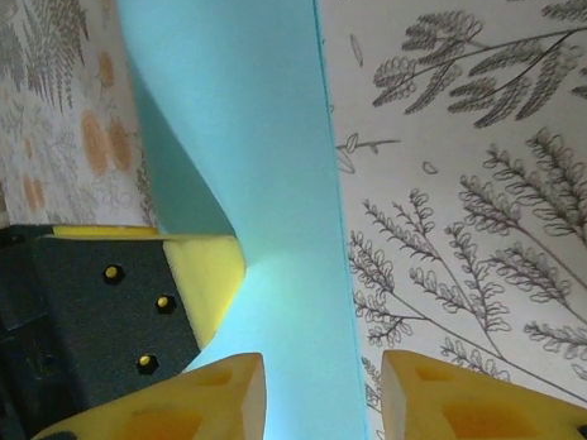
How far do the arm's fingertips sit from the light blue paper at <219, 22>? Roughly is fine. approximately 0.13 meters
